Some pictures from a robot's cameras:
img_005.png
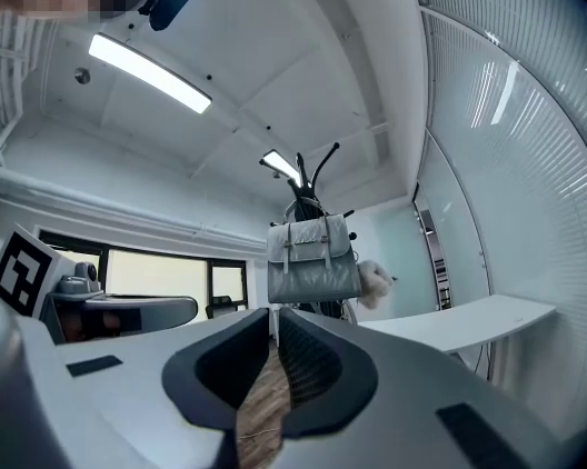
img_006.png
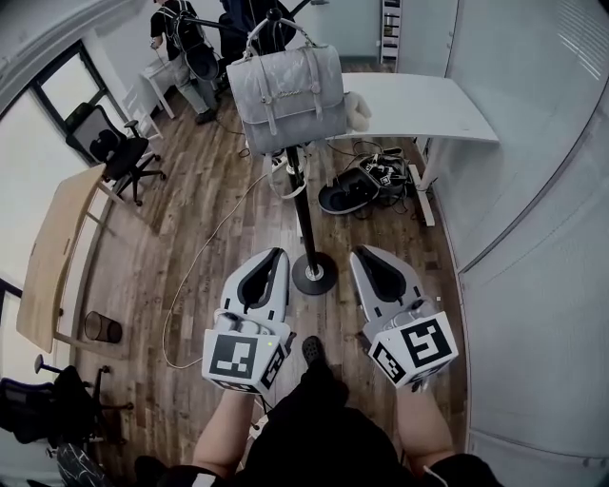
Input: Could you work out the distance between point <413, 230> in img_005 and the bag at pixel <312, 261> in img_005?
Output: about 3.23 m
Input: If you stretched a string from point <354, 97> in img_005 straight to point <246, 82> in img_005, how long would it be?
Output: about 1.38 m
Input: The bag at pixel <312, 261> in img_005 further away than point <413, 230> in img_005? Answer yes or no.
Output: no
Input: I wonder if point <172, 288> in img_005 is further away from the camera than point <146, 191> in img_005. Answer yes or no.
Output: yes
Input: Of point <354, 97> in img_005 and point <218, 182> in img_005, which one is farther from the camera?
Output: point <218, 182> in img_005
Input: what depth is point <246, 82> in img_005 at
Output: about 1.50 m
